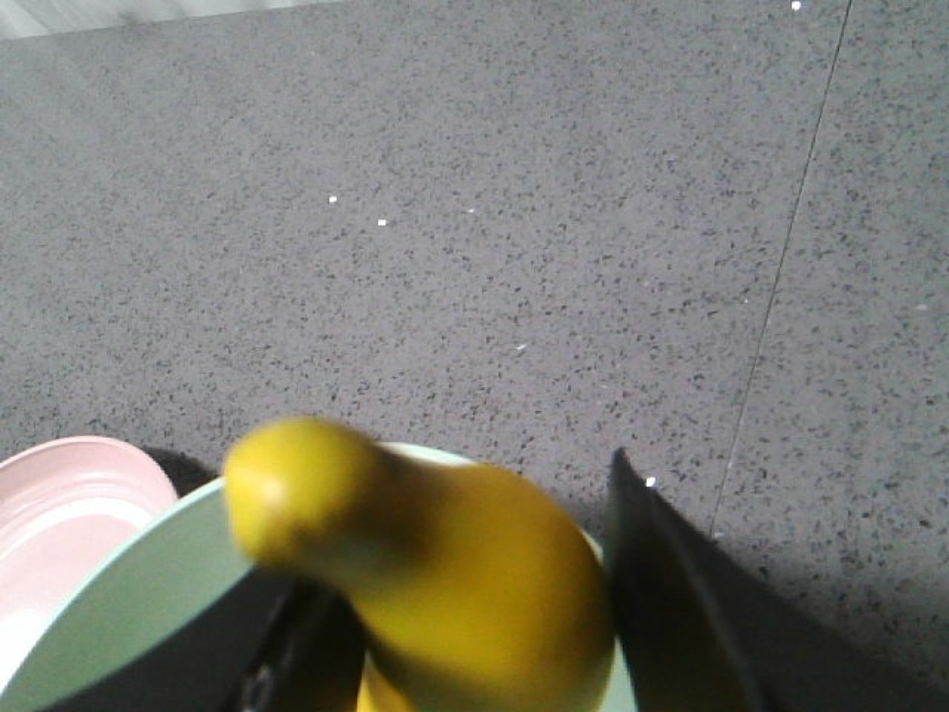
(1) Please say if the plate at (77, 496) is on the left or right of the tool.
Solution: left
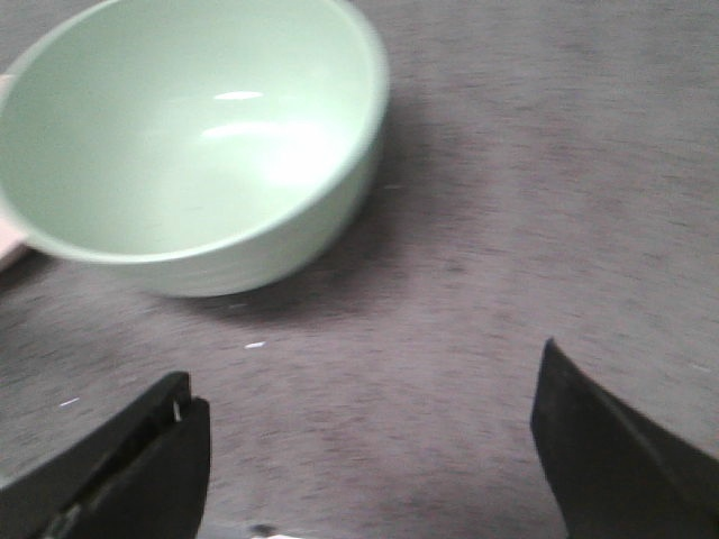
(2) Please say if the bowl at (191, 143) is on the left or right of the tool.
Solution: left
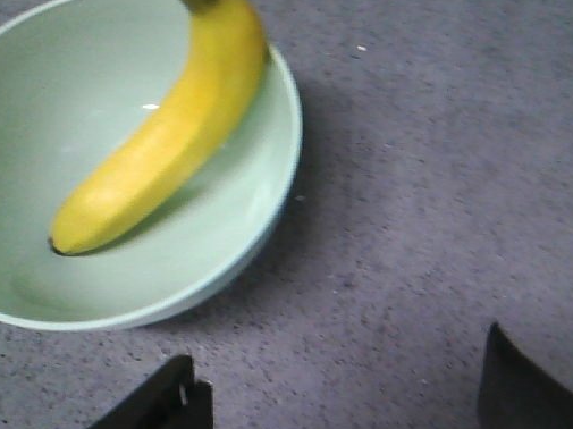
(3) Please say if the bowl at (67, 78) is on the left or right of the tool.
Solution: left
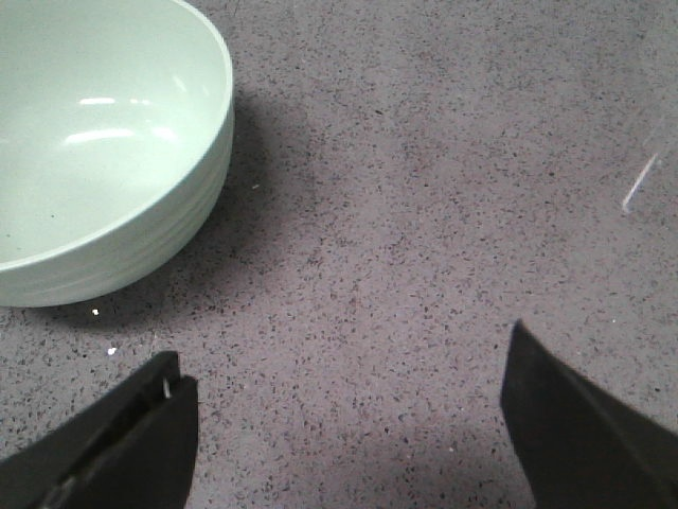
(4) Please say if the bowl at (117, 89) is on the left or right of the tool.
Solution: left
